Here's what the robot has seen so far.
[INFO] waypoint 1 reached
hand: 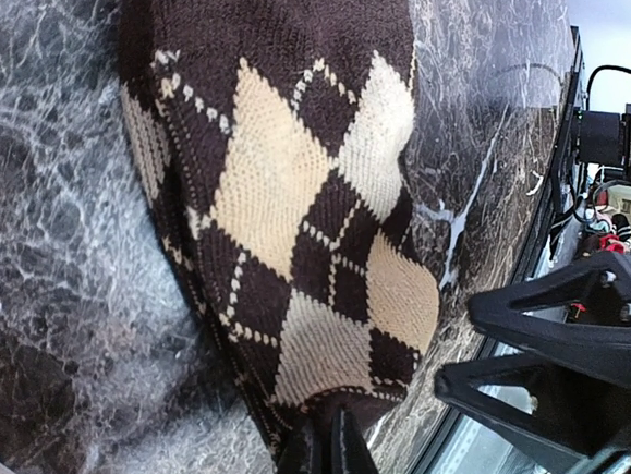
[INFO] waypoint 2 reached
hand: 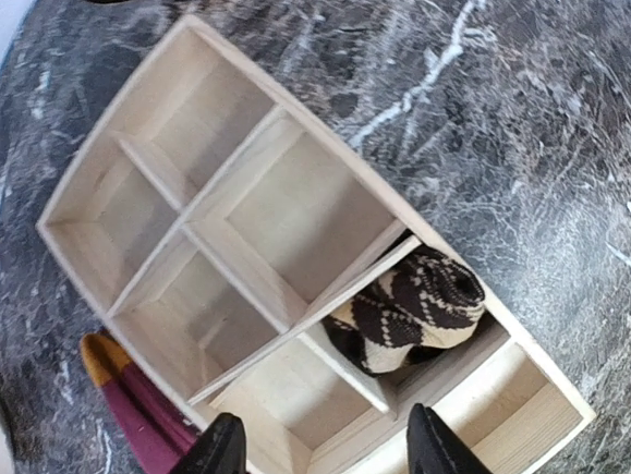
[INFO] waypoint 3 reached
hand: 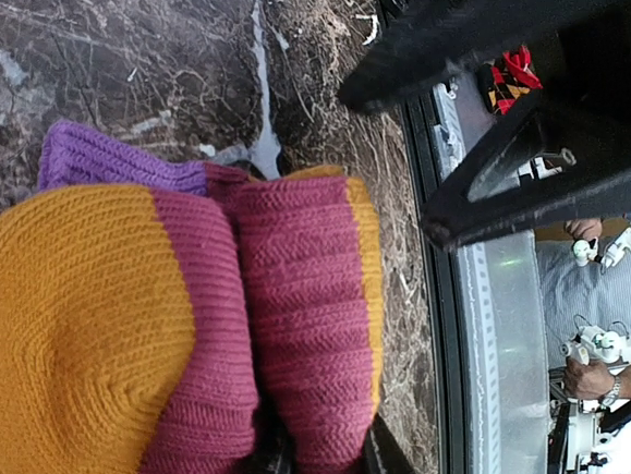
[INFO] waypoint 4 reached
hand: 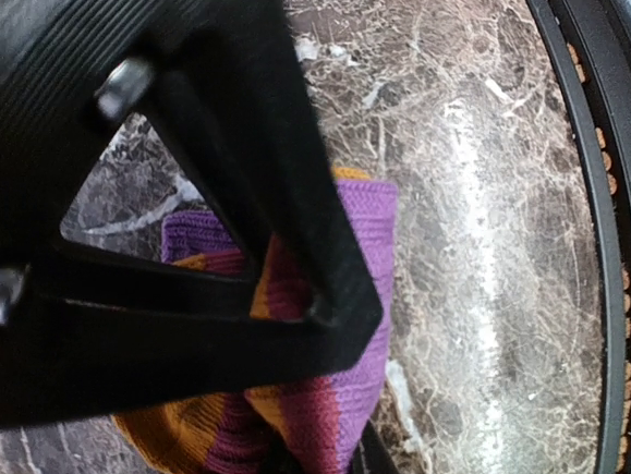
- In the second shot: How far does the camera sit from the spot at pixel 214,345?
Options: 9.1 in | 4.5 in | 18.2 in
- 9.1 in
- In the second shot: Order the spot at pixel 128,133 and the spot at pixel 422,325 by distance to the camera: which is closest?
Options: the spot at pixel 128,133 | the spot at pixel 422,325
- the spot at pixel 422,325
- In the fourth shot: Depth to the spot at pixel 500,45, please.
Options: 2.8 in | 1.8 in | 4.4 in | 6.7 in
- 4.4 in
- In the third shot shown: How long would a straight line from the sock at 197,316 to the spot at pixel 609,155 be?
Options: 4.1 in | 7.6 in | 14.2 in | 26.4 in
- 4.1 in
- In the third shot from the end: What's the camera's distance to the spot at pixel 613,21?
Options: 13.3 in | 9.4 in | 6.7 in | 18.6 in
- 6.7 in
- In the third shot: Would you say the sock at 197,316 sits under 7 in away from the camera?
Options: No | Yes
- Yes
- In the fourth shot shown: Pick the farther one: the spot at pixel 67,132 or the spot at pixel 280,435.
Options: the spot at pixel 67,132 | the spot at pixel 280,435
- the spot at pixel 280,435
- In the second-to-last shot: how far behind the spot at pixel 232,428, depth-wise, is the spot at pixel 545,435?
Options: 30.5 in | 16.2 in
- 16.2 in
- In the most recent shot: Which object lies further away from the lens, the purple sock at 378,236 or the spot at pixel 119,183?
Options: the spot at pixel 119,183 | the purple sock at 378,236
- the spot at pixel 119,183
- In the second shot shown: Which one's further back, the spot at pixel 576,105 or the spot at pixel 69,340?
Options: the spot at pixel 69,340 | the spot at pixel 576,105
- the spot at pixel 69,340
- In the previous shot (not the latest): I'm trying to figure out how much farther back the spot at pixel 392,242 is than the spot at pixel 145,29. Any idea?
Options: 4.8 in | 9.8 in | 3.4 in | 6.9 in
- 3.4 in
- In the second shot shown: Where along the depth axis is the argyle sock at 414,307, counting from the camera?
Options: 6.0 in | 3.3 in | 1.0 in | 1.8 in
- 6.0 in
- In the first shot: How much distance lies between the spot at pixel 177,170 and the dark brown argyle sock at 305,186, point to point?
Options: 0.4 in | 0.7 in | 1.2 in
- 1.2 in
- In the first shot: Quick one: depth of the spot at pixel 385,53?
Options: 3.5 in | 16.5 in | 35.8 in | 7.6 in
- 3.5 in
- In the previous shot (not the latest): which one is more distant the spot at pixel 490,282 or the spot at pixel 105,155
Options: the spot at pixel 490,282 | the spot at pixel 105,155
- the spot at pixel 490,282
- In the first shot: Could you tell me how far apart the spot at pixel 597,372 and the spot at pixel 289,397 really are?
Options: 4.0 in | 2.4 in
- 4.0 in
